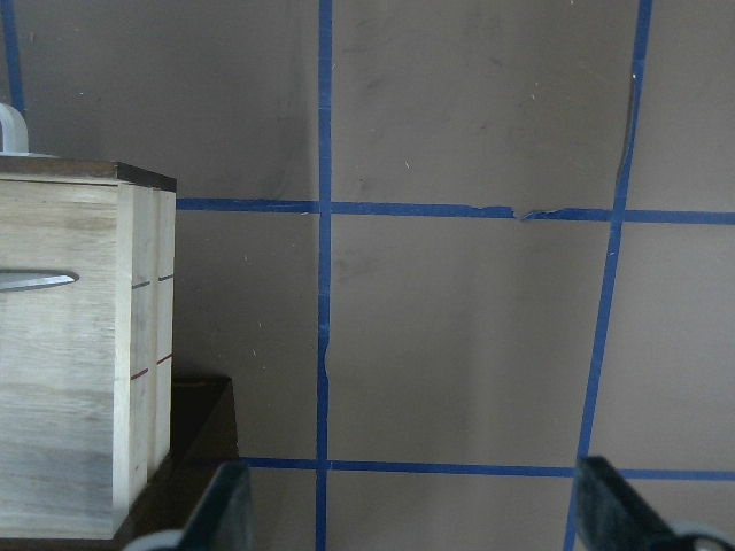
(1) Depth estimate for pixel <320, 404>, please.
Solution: 47.9 cm.
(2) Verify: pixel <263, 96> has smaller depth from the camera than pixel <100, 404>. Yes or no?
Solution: No.
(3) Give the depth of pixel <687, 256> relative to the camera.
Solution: 44.0 cm.
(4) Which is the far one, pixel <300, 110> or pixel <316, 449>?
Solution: Pixel <316, 449>.
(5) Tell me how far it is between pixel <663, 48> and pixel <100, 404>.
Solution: 47.6 cm.
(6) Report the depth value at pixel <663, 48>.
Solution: 40.1 cm.
